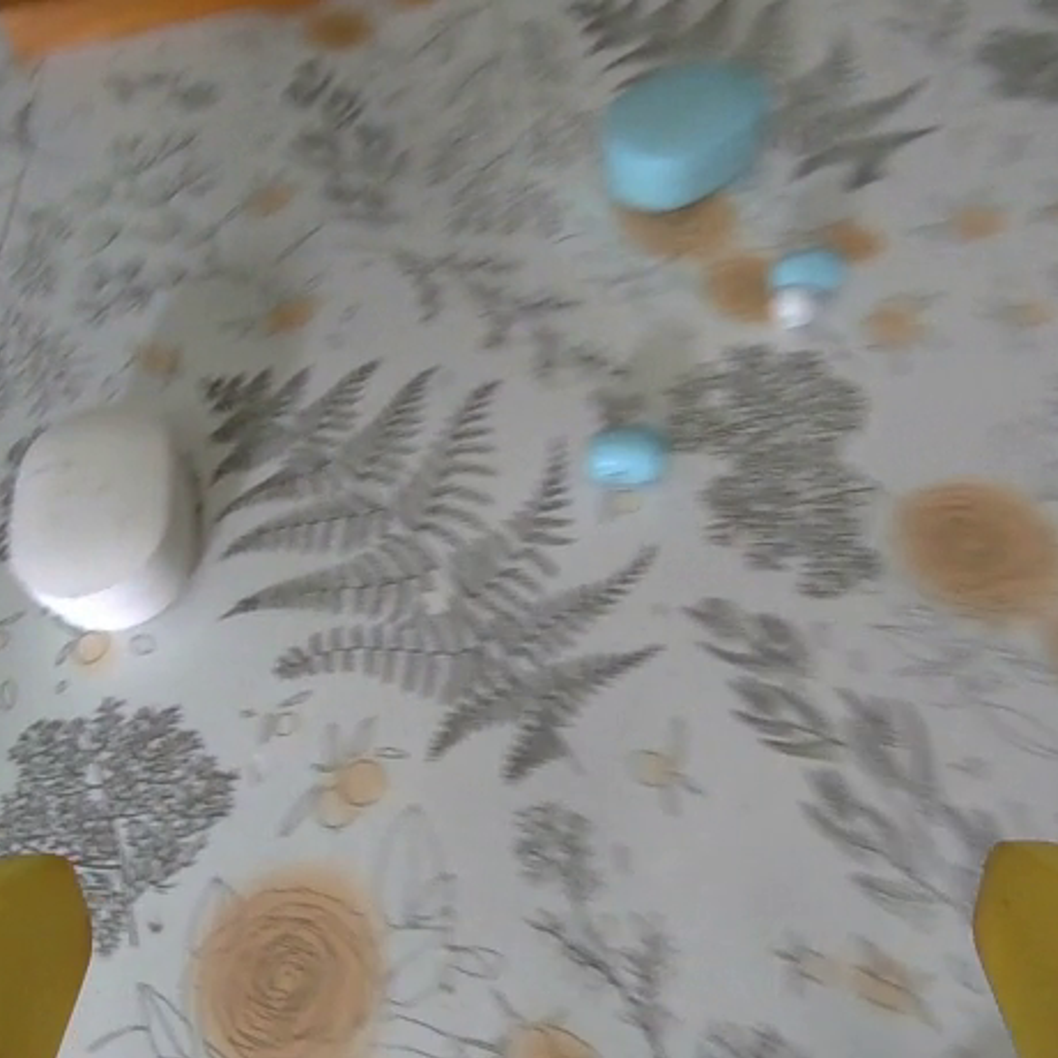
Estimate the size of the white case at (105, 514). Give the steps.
Actual size: about 5.9 cm
Edges: (105, 410), (105, 631)
Apparent size = 631 - 410 = 221 px
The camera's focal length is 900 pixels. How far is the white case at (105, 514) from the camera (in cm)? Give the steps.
Depth = focal length * actual size / apparent size = 900 * 5.9 / 221 = 24.0 cm
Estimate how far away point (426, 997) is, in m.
0.18
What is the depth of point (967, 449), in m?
0.25
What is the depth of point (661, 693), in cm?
21.6
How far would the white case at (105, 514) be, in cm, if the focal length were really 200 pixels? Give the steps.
Depth = focal length * actual size / apparent size = 200 * 5.9 / 221 = 5.3 cm
